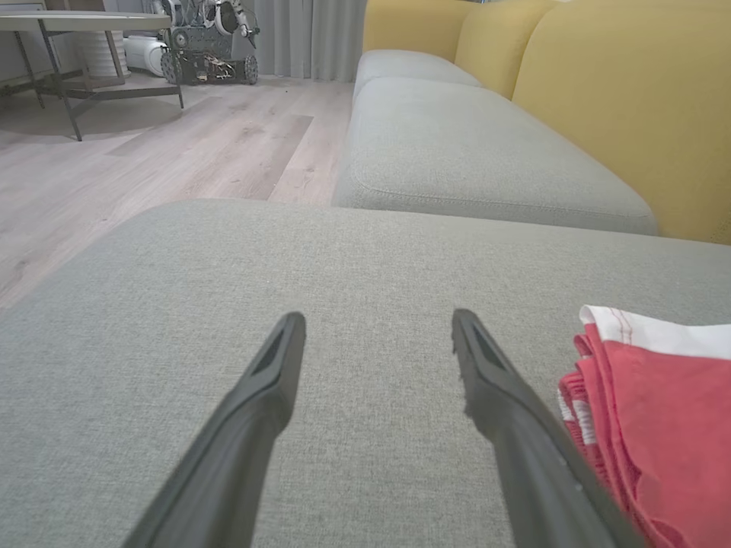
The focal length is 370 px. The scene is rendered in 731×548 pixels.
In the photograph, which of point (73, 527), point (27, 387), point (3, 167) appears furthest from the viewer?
point (3, 167)

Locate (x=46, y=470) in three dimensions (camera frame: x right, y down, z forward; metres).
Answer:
(-0.157, 0.097, 0.176)

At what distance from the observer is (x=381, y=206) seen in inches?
23.52

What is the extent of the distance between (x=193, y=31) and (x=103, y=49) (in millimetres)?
615

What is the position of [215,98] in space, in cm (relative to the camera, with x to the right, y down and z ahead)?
(-97.8, -114.5, 247.6)

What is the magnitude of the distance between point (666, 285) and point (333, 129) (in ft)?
6.61

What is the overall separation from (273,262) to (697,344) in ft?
0.97

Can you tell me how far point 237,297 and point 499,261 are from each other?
0.23 m

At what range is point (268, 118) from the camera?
85.87 inches

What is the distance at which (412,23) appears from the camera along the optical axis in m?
2.48

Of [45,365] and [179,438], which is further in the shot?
[45,365]

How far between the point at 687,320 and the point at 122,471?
0.40 m

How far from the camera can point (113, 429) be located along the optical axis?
0.636ft

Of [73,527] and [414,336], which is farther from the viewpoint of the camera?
[414,336]

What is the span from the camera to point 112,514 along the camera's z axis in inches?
6.37

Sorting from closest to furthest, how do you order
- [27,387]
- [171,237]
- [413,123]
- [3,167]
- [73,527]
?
[73,527]
[27,387]
[171,237]
[413,123]
[3,167]

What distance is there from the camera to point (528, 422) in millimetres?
69

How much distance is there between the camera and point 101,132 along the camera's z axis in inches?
68.58

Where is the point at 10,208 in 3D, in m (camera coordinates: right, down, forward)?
(-1.074, -0.198, 1.118)

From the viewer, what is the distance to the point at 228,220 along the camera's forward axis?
401 millimetres

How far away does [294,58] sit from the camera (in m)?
3.38

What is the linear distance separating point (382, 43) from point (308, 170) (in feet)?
5.18

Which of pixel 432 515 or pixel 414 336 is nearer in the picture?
pixel 432 515
